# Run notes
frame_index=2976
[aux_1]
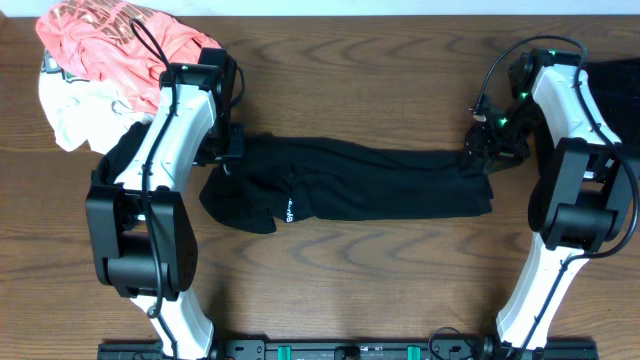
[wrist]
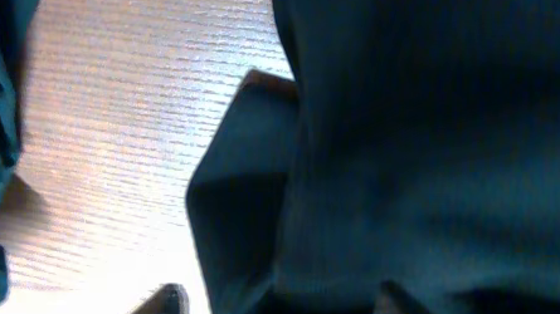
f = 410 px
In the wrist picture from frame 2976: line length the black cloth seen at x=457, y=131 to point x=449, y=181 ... 18 millimetres
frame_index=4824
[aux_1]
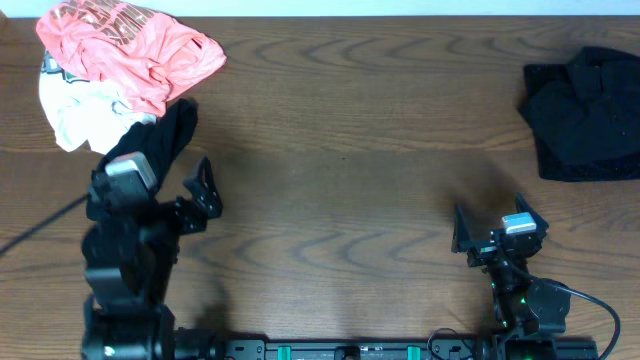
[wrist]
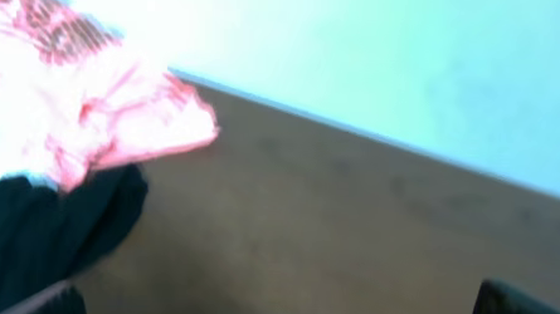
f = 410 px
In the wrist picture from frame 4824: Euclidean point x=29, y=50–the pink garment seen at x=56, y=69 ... 36 millimetres
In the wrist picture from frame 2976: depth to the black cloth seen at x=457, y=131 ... 142 millimetres
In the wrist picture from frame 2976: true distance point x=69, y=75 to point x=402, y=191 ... 147 millimetres
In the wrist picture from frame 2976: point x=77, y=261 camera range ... 230 millimetres
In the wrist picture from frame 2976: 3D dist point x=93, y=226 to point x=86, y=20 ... 108 millimetres
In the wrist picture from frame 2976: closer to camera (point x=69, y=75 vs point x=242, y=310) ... point x=242, y=310
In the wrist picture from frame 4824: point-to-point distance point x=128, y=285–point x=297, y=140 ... 328 millimetres
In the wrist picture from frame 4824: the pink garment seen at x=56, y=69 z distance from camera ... 506 millimetres
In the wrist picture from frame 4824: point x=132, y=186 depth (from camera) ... 400 millimetres
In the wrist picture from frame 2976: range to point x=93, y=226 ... 215 millimetres
